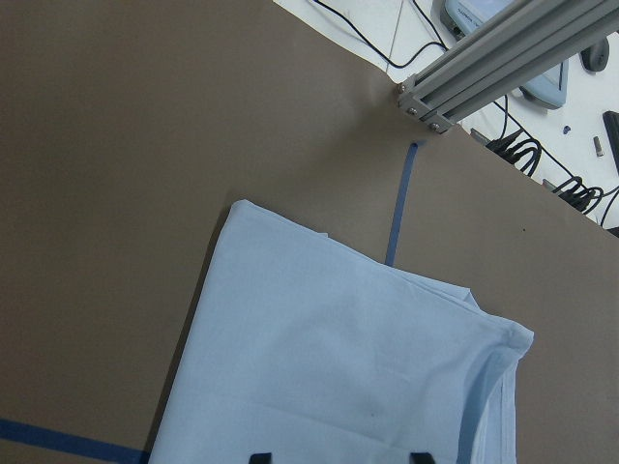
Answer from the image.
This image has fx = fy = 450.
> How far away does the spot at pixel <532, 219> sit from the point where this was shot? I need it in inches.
It's roughly 22.1 inches from the lens.
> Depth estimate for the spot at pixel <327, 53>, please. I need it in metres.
The depth is 0.453 metres.
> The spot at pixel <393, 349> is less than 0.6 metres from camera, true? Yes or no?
yes
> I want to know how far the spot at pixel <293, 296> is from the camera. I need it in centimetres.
36.9 centimetres from the camera.
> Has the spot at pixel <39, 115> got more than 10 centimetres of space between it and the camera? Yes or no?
yes
